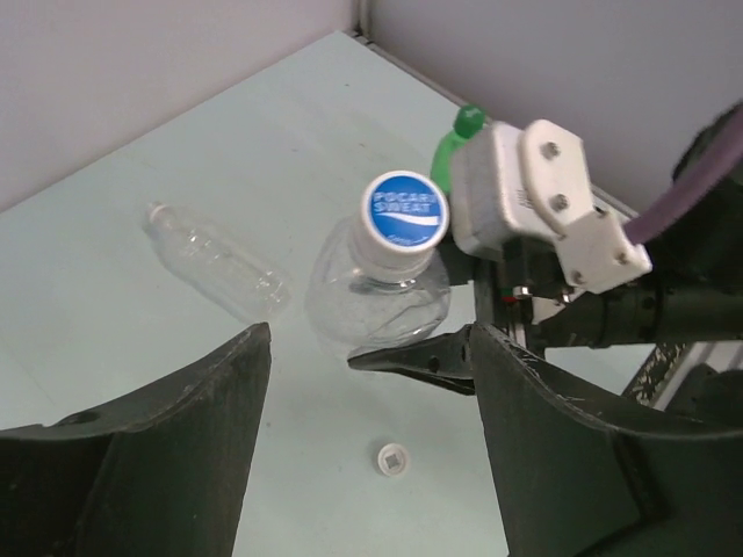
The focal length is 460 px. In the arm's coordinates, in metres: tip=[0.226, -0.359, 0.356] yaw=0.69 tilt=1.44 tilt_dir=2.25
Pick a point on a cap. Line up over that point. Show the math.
Cap: at (401, 225)
Where the gripper would land: (358, 487)
Offset right in the image ≈ 0.009 m
Offset up in the image ≈ 0.029 m
Image right, in the arm's axes = (cos(yaw), sin(yaw)) = (cos(0.69), sin(0.69)) = (0.771, 0.637)
Image up, in the arm's axes = (-sin(yaw), cos(yaw)) = (-0.637, 0.771)
Move = offset right × image right + offset up × image up = 0.009 × (0.771, 0.637) + 0.029 × (-0.637, 0.771) = (-0.012, 0.028) m
Target = tip + move = (0.226, -0.359) + (-0.012, 0.028) = (0.214, -0.331) m
Distance to move = √((-0.012)² + 0.028²) = 0.030 m
Lined up before moving (within 0.02 m)? 0.030 ≥ 0.02, so no
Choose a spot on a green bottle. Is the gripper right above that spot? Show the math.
Green bottle: at (470, 118)
Where the gripper would land: (358, 487)
Offset right in the image ≈ 0.110 m
Offset up in the image ≈ 0.332 m
Image right, in the arm's axes = (cos(yaw), sin(yaw)) = (cos(0.69), sin(0.69)) = (0.771, 0.637)
Image up, in the arm's axes = (-sin(yaw), cos(yaw)) = (-0.637, 0.771)
Move = offset right × image right + offset up × image up = 0.110 × (0.771, 0.637) + 0.332 × (-0.637, 0.771) = (-0.127, 0.326) m
Target = tip + move = (0.226, -0.359) + (-0.127, 0.326) = (0.099, -0.033) m
Distance to move = √((-0.127)² + 0.326²) = 0.350 m
Lined up (within 0.02 m)? 0.350 ≥ 0.02, so no
